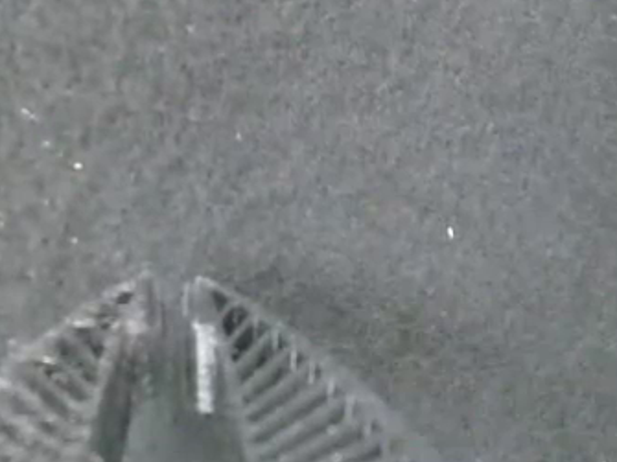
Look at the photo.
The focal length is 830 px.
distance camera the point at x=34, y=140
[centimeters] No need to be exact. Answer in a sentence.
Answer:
The point at x=34, y=140 has a depth from the camera of 13 cm.
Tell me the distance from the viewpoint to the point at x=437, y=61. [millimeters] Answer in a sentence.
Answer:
Looking through the camera, the point at x=437, y=61 is about 138 mm away.
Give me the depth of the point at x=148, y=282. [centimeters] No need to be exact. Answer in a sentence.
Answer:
The range from the camera to the point at x=148, y=282 is 12 cm.
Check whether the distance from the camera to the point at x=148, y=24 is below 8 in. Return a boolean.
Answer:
true
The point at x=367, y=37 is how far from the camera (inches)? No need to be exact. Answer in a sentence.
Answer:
The depth of the point at x=367, y=37 is 5 in.
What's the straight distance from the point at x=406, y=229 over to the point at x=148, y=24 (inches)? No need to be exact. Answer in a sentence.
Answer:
Measured in 3D, the distance from the point at x=406, y=229 to the point at x=148, y=24 is 2 in.
